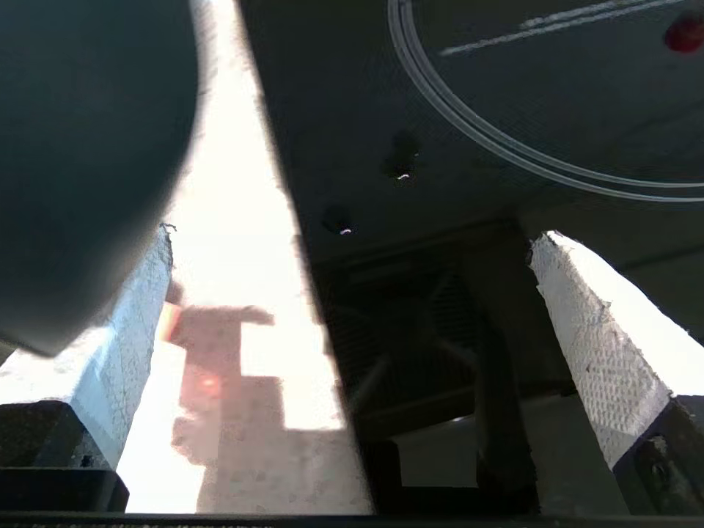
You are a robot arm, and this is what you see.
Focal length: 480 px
Camera-to-point (375, 66) range?
A) 103 mm
B) 193 mm
-> B
Camera-to-off-white speckled stone worktop near (230, 182) range?
A) 306 mm
B) 171 mm
-> B
Camera-to-point (435, 256) range?
A) 160 mm
B) 349 mm
-> A
Camera-to-point (434, 154) range?
A) 385 mm
B) 177 mm
C) 839 mm
-> B
Camera-to-point (191, 482) range?
A) 186 mm
B) 133 mm
C) 95 mm
D) 67 mm
-> B
Camera-to-point (603, 426) range?
A) 66 mm
B) 47 mm
C) 132 mm
D) 93 mm
-> D
How far off is the off-white speckled stone worktop near (230, 182) from point (435, 256)?
A) 43 mm
B) 77 mm
-> B
